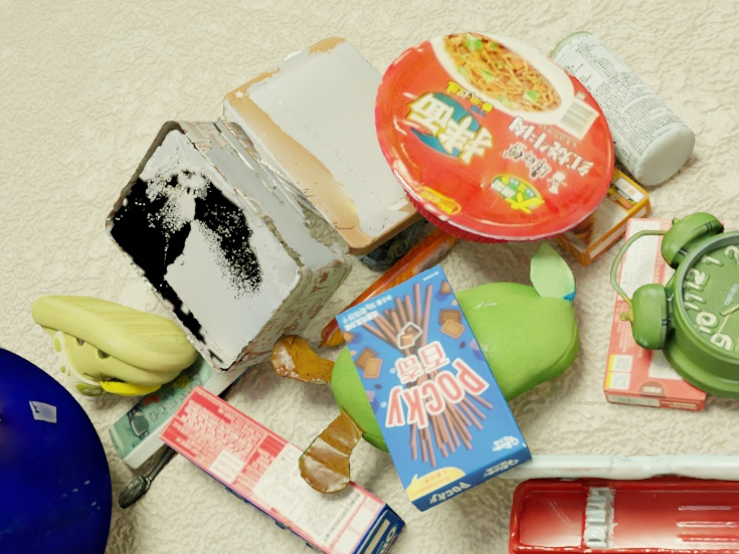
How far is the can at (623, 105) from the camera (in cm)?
78.1
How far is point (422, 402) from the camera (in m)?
0.621
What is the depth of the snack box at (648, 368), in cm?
71.2
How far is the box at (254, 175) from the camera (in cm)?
75.8
